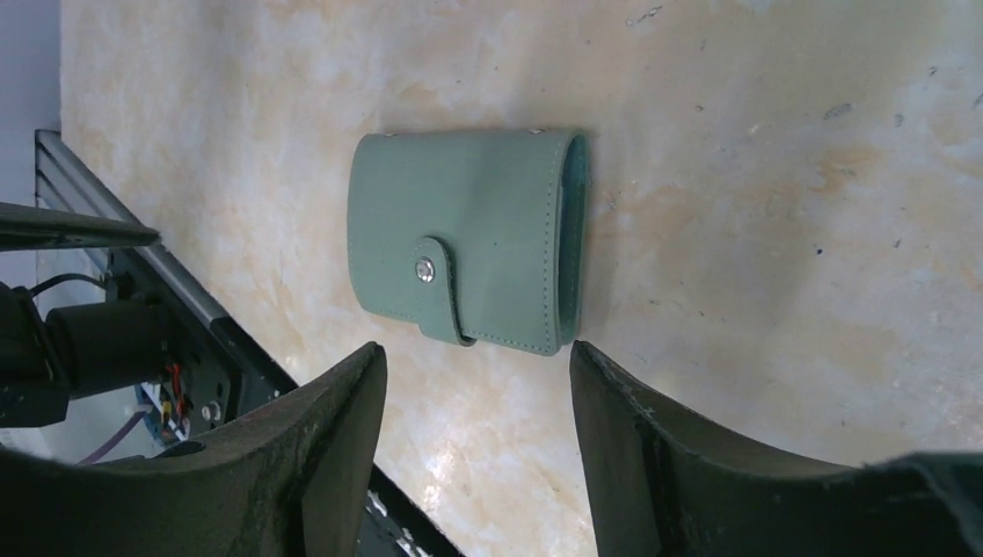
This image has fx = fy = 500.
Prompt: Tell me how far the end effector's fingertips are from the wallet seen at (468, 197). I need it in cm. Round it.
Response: 6 cm.

